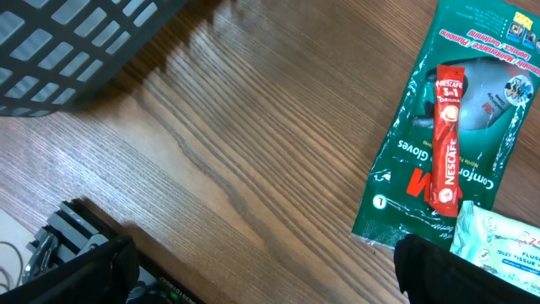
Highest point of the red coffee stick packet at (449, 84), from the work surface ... 26 millimeters
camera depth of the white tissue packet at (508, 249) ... 267 millimeters
